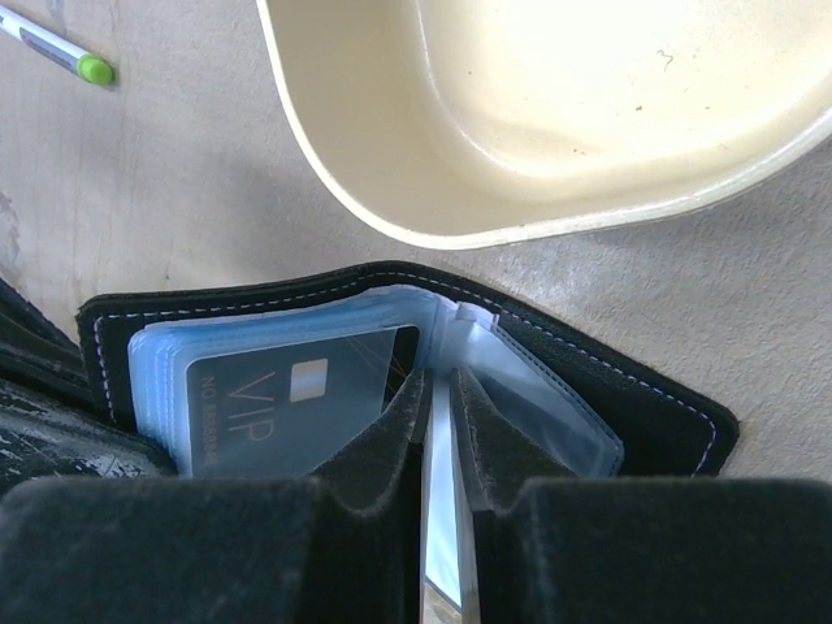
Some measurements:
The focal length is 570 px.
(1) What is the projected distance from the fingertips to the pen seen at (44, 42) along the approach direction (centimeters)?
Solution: 15.1
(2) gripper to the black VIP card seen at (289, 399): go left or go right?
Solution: left
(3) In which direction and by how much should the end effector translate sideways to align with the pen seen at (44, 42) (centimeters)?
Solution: left: 16.3
